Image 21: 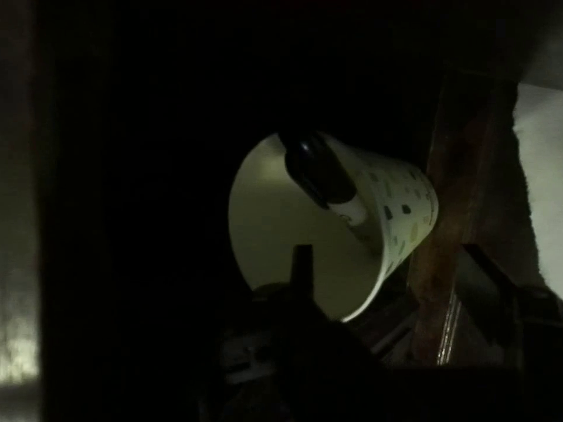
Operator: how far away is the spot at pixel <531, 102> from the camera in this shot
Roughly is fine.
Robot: Estimated at 23 centimetres.
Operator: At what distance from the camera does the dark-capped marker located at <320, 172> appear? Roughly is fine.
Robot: It's about 18 centimetres away.
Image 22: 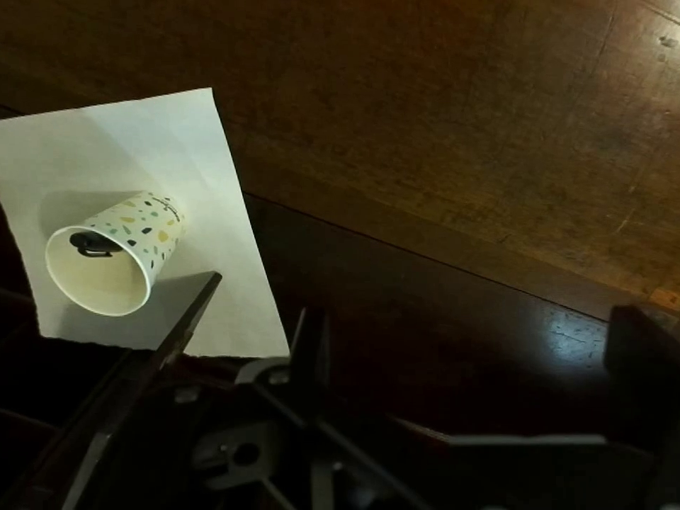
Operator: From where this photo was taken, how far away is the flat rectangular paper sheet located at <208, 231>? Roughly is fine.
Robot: Around 54 centimetres.
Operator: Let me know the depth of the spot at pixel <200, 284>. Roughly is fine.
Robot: 58 centimetres or so.
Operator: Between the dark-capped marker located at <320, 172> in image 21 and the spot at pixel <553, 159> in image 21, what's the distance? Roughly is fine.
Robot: Around 14 centimetres, point to point.
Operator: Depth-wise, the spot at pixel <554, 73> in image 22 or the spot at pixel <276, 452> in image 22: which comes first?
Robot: The spot at pixel <276, 452> in image 22 is in front.
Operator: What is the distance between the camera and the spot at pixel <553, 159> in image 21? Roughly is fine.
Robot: The camera is 23 centimetres from the spot at pixel <553, 159> in image 21.
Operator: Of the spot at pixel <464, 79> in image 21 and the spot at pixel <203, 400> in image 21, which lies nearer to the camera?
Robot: Closer: the spot at pixel <203, 400> in image 21
